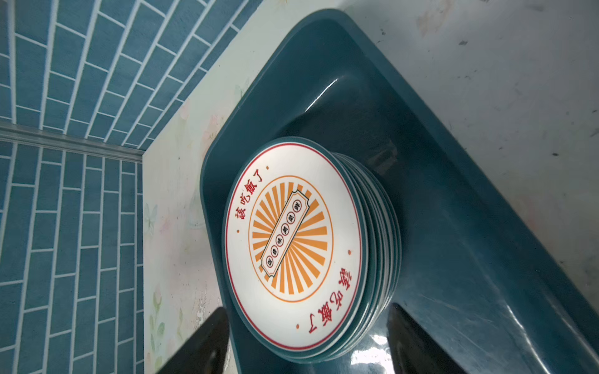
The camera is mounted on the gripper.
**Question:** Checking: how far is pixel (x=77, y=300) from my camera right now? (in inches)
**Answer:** 21.3 in

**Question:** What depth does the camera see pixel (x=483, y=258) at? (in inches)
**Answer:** 6.1 in

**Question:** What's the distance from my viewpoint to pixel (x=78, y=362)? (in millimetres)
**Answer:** 517 mm

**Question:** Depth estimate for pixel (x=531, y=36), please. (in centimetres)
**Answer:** 15.2 cm

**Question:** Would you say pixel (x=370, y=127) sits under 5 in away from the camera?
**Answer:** no

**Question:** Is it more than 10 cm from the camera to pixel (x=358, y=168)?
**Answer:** yes

